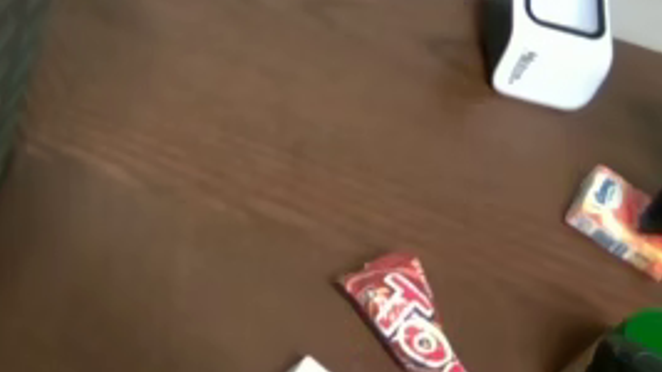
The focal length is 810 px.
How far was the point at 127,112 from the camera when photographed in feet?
1.78

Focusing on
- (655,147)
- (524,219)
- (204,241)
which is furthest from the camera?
(655,147)

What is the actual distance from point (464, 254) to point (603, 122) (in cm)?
22.7

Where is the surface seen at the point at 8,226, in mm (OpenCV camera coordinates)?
(-191, 25, 459)

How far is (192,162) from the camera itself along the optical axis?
0.54 meters

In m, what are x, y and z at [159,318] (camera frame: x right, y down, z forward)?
(-0.099, 0.076, 0.461)

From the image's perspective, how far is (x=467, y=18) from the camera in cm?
75.6

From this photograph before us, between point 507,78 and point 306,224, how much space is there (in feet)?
0.80

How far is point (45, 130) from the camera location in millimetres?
510

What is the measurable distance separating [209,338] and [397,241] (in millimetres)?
155

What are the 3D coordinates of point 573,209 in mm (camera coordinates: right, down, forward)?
(174, 15, 634)

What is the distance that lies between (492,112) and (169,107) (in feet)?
0.89

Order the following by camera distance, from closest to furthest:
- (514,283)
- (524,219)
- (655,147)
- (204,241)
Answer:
(204,241), (514,283), (524,219), (655,147)

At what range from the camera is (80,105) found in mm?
534

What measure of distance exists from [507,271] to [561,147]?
0.15 m

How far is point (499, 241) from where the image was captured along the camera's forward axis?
59.5 cm

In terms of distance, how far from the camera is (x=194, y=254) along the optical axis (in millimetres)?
495

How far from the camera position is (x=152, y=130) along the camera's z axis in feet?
1.78

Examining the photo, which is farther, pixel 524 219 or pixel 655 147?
pixel 655 147

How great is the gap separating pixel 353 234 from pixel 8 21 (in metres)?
0.31

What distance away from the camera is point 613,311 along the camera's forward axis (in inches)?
23.38

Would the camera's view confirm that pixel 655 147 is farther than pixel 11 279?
Yes
